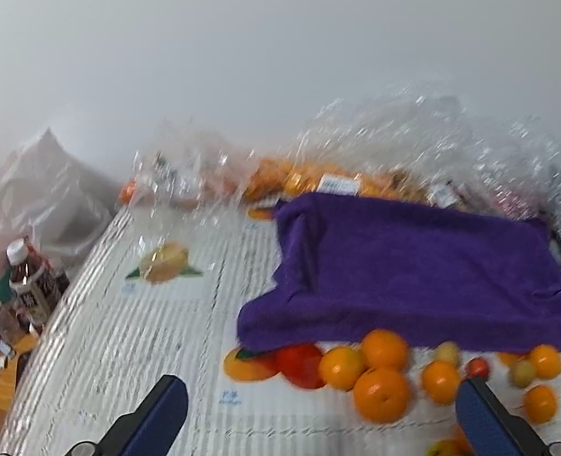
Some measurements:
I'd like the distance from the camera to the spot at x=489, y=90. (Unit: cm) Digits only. 50
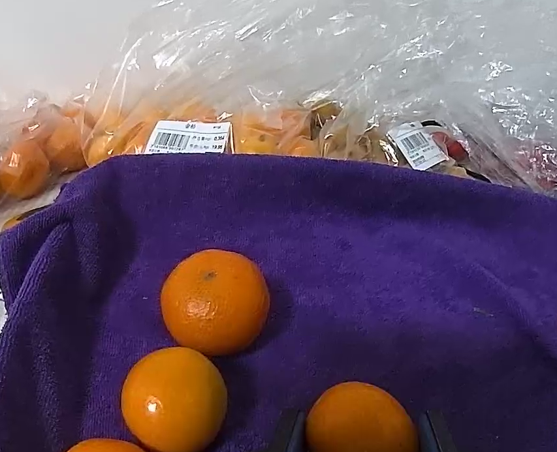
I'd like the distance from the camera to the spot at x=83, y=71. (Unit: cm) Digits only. 30
